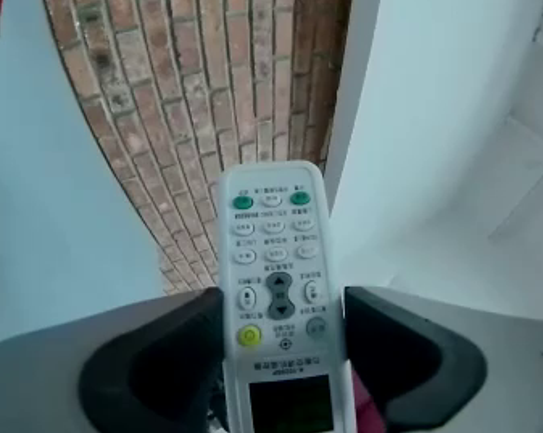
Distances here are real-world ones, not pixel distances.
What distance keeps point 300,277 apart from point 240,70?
1.848ft

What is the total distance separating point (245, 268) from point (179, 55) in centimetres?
52.1

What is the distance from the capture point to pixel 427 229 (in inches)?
80.57

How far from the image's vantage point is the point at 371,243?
62.99 inches

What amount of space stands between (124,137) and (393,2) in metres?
0.71

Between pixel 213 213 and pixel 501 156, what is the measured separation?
2206mm

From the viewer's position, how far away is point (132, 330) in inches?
2.38

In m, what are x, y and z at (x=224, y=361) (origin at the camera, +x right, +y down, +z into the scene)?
(-0.018, 0.056, 0.089)

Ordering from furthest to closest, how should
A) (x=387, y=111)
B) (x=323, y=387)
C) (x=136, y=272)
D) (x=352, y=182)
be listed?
1. (x=352, y=182)
2. (x=387, y=111)
3. (x=136, y=272)
4. (x=323, y=387)

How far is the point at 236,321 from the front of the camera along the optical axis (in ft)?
0.30

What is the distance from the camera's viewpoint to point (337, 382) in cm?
8.5

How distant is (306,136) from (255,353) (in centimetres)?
76.2

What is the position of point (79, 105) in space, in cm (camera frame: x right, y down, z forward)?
(-41.8, -21.9, 40.9)

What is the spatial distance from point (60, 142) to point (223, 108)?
0.38 m

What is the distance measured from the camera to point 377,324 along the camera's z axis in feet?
0.24

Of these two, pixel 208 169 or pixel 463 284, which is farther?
pixel 463 284

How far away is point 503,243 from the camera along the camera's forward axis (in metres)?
1.76

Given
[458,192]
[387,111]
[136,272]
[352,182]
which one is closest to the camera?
[136,272]

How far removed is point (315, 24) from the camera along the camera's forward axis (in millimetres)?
479

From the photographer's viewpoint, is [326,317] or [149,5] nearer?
[326,317]

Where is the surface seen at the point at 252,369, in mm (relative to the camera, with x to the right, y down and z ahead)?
(-7, 58, 87)

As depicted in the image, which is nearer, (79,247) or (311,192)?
(311,192)

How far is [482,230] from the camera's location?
1.92 meters
